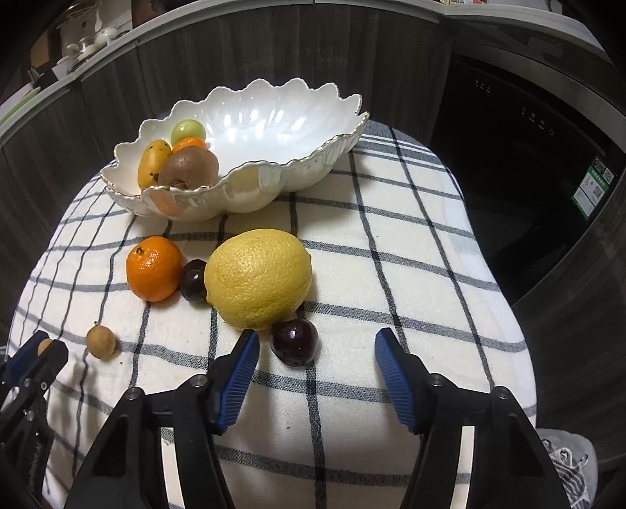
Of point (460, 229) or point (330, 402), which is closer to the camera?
point (330, 402)

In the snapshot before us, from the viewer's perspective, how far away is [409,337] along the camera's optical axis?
0.139 m

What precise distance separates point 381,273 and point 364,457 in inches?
4.76

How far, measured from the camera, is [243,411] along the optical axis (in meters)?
0.114

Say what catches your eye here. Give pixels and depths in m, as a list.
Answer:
- large lemon (258, 278): 0.111 m
- scalloped white bowl (250, 188): 0.140 m
- dark cherry (194, 281): 0.140 m
- mandarin (155, 268): 0.133 m

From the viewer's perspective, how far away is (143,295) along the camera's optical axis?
135 millimetres

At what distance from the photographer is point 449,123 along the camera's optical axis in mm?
529

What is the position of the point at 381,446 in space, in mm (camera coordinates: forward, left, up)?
(102, -35, -96)

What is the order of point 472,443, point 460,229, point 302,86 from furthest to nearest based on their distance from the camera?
point 302,86 → point 460,229 → point 472,443

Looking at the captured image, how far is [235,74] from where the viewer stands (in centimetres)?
53.4

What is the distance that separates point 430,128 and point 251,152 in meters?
0.690

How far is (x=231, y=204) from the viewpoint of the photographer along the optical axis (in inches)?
6.00

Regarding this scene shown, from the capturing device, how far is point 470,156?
1.538ft

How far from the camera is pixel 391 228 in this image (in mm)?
193

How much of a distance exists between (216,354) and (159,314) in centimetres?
5.7

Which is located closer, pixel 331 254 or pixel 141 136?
pixel 331 254

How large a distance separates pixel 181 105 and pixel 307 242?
0.973ft

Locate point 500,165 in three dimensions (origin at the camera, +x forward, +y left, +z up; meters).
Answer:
(0.363, -0.390, 0.219)
